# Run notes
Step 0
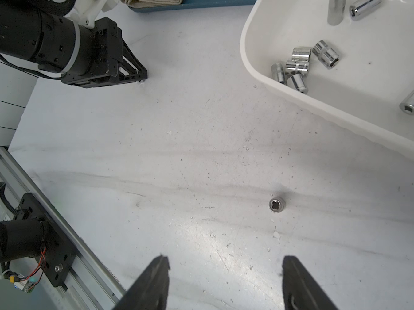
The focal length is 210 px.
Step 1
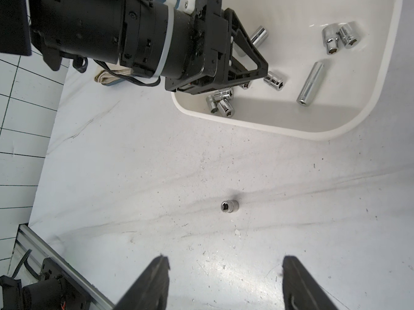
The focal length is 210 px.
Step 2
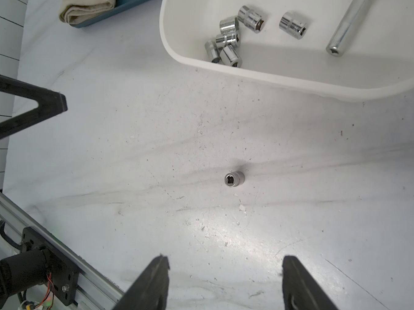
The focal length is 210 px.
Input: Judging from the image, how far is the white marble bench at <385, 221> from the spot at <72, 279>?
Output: 479 mm
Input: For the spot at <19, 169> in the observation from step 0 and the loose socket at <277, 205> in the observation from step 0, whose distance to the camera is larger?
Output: The spot at <19, 169> in the observation from step 0
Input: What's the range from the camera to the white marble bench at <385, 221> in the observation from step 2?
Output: 170 mm
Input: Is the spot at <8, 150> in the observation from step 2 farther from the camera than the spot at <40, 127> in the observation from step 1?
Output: No
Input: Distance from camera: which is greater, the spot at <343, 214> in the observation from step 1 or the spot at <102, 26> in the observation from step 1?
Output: The spot at <343, 214> in the observation from step 1
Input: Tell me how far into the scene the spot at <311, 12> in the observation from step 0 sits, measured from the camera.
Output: 247 mm
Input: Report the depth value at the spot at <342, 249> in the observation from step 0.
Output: 201 mm
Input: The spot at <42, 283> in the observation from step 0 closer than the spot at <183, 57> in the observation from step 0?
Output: No
